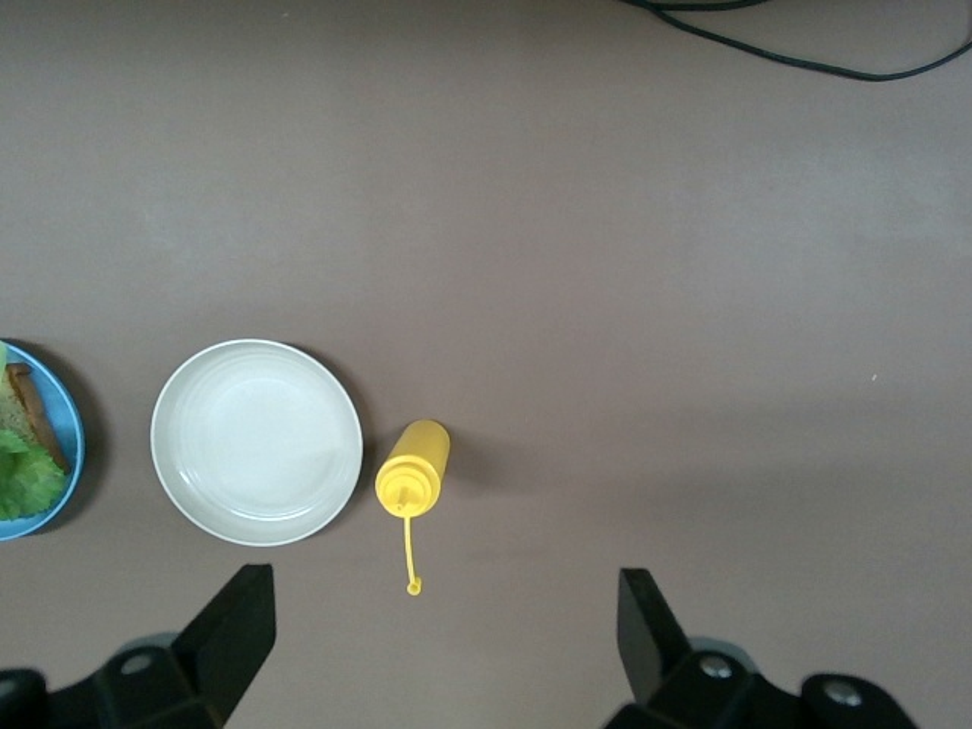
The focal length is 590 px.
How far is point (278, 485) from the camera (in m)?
0.57
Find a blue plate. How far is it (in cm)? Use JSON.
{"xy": [63, 410], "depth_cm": 56.0}
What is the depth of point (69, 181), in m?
0.54
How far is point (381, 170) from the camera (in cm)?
53.7
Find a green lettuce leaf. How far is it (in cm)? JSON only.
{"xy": [32, 479], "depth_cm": 55.0}
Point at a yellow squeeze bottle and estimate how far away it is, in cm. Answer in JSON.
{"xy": [410, 477], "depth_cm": 41.9}
